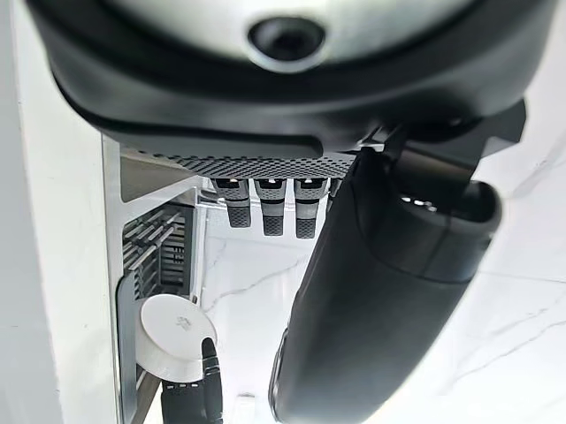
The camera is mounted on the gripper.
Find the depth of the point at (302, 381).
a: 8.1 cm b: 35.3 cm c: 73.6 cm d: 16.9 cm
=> a
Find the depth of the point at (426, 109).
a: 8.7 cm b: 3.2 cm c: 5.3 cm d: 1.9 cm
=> c
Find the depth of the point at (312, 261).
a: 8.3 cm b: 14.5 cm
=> a
